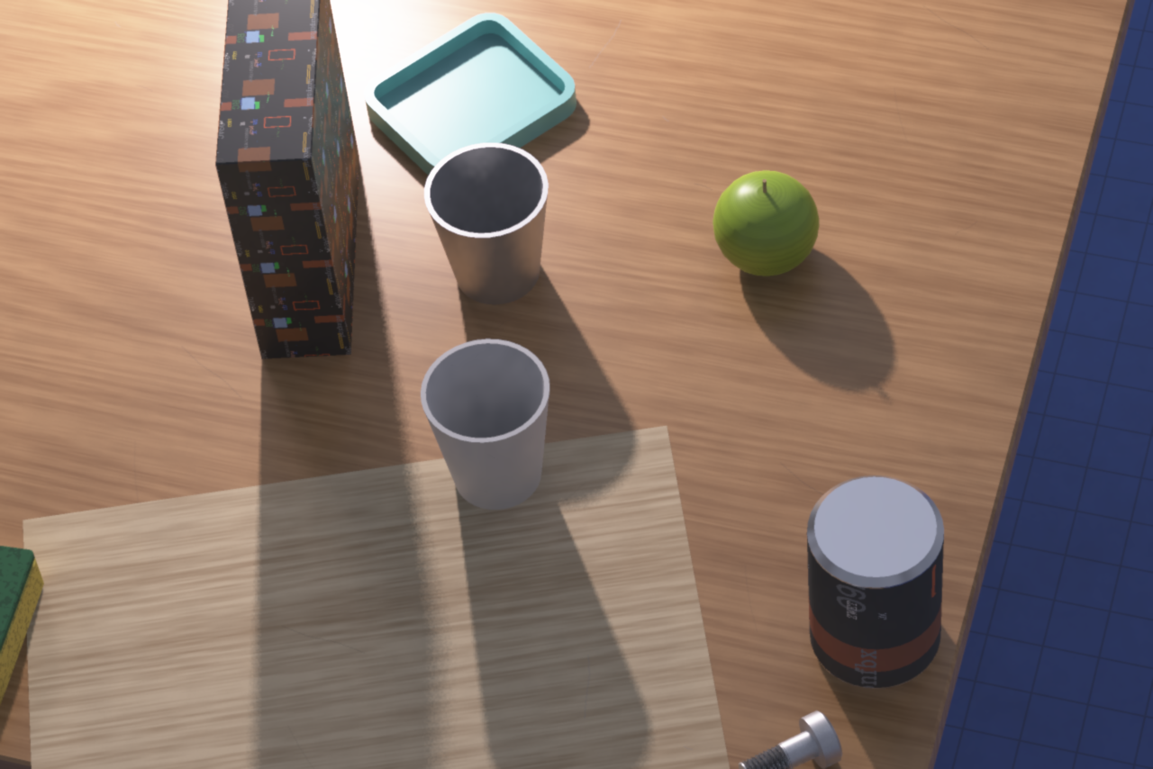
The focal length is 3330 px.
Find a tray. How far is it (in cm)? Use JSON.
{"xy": [470, 92], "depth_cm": 215.9}
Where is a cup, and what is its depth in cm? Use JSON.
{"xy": [489, 407], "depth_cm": 196.8}
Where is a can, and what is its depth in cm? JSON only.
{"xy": [875, 581], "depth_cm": 178.2}
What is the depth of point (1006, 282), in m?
2.037
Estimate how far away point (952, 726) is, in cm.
260.7
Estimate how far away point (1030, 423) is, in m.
2.779
